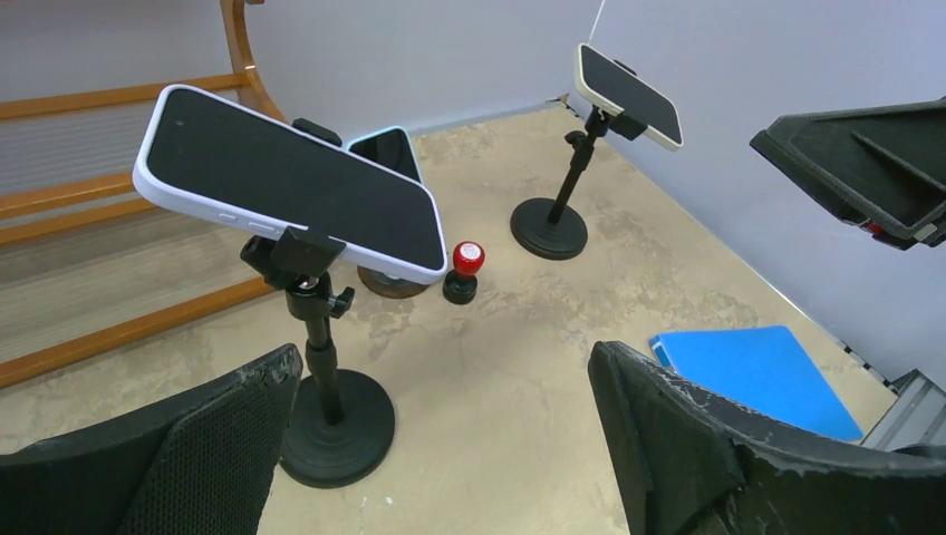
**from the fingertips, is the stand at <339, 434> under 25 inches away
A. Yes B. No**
A

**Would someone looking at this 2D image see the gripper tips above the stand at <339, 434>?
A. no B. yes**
B

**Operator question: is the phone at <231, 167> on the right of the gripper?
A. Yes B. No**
B

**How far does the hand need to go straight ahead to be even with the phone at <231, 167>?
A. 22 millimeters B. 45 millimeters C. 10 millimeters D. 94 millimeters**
D

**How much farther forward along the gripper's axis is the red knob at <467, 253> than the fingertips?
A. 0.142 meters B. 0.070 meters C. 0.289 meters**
C

